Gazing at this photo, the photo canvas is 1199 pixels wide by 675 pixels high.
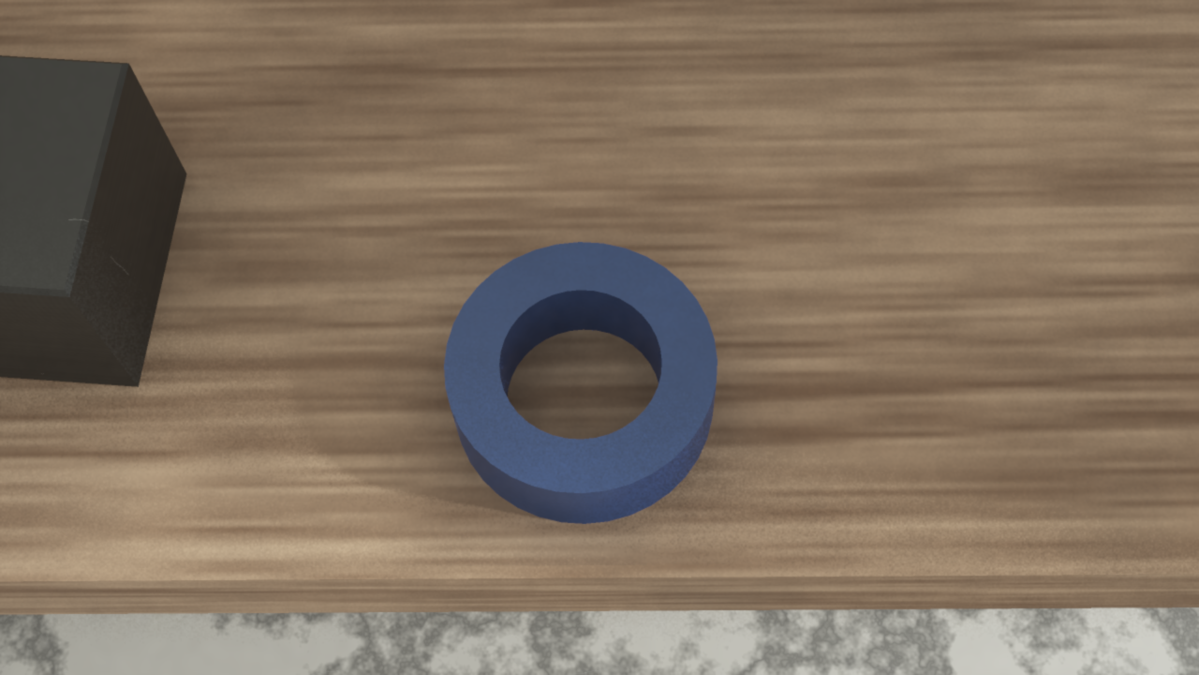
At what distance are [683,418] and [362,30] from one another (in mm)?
129

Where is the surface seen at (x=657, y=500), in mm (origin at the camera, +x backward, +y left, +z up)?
(-310, -12, -33)

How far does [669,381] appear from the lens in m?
0.30

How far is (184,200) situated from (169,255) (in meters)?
0.01

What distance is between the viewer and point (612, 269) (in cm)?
31.2

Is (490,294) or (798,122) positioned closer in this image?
(490,294)

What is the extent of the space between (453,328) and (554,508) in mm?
41

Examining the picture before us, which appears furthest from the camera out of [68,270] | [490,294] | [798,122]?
[798,122]

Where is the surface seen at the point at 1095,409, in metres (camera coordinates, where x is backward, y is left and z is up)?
(-0.317, -0.102, -0.015)

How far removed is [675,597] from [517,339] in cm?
6.3

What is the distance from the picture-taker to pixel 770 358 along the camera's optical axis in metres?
0.32

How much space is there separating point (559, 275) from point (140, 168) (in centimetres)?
8.9

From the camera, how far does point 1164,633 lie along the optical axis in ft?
3.14

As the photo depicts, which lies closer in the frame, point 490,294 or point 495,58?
point 490,294

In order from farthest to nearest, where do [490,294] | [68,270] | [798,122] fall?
1. [798,122]
2. [490,294]
3. [68,270]

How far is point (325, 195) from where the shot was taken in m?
0.34

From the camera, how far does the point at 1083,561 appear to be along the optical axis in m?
0.30

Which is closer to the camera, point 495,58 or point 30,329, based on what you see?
point 30,329

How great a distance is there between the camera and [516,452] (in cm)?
29.6

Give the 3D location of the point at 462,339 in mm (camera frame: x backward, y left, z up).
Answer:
(-306, 27, 0)

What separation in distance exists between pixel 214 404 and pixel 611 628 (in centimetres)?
67.1

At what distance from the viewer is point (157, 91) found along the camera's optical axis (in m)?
0.35

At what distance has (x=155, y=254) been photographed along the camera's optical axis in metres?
0.33
